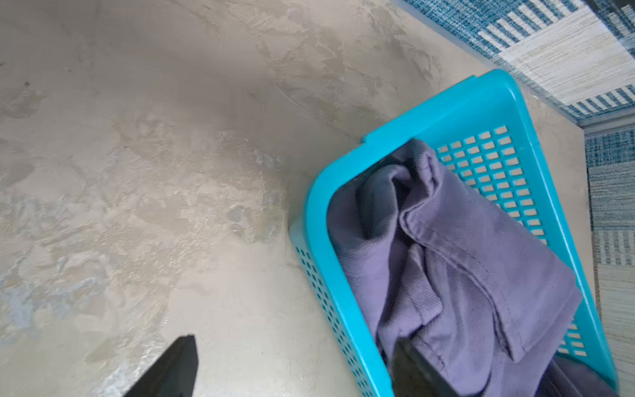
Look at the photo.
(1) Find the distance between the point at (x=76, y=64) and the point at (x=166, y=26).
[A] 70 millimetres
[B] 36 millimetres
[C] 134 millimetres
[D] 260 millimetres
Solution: [A] 70 millimetres
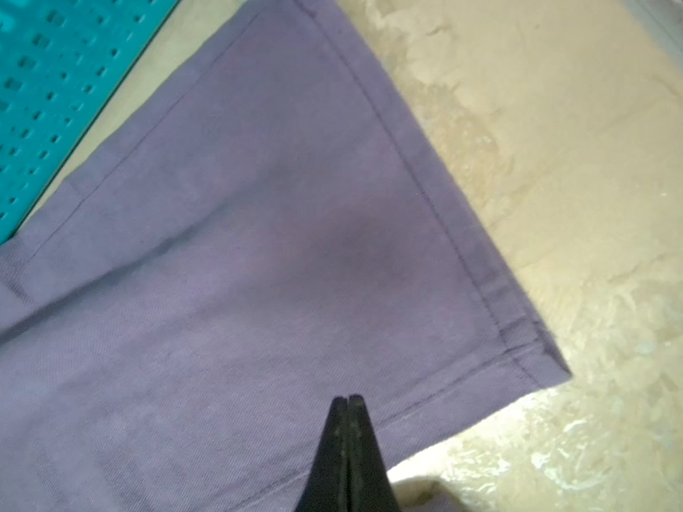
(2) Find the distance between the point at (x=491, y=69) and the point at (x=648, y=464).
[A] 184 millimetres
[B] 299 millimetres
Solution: [A] 184 millimetres
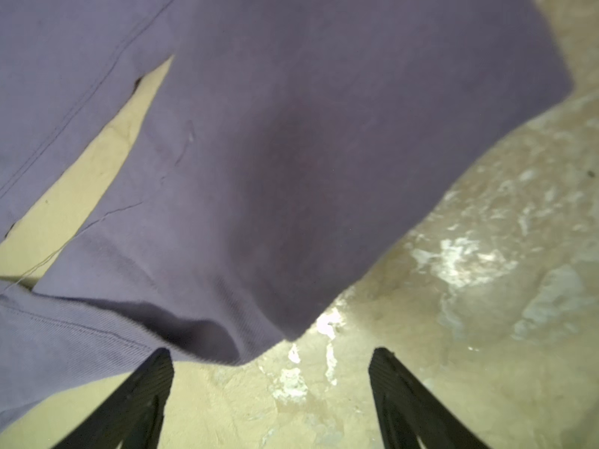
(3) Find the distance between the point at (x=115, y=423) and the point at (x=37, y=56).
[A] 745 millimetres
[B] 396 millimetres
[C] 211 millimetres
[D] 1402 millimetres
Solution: [C] 211 millimetres
